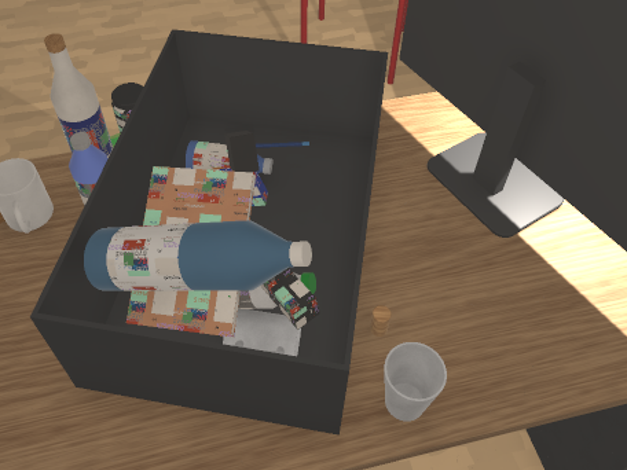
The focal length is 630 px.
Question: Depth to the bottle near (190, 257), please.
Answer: Roughly 776 mm.

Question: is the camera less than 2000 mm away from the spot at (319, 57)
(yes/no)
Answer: Yes.

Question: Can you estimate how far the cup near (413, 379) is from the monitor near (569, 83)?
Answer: Roughly 501 mm.

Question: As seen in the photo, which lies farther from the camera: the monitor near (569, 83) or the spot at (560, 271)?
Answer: The spot at (560, 271).

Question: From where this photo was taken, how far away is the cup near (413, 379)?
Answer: Roughly 969 mm.

